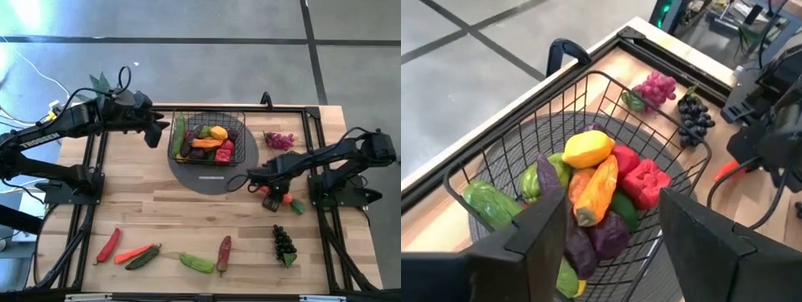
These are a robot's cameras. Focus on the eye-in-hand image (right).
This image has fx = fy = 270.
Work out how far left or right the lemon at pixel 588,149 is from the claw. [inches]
left by 0.7

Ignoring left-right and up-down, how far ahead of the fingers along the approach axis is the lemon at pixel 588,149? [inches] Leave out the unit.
10.5

